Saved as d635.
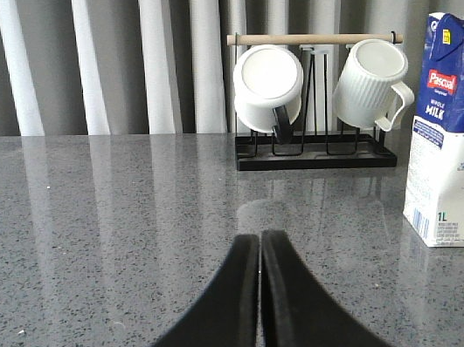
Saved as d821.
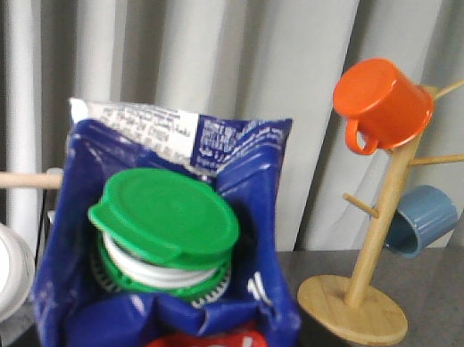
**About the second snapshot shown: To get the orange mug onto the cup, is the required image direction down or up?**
down

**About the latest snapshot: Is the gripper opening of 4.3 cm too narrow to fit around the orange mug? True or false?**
true

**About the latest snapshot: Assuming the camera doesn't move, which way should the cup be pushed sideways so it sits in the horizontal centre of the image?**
left

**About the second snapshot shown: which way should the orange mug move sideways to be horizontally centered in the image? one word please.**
left

